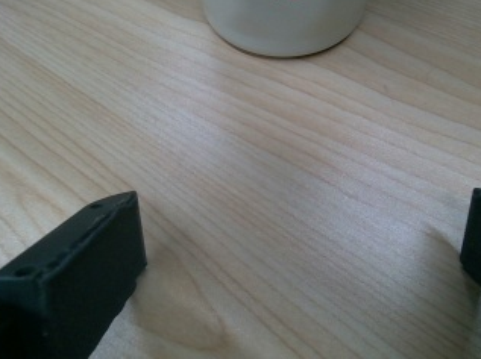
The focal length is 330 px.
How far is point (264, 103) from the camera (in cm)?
12.4
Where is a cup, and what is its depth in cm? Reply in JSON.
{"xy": [279, 26], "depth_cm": 12.1}
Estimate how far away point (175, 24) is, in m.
0.143
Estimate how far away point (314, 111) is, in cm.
12.2
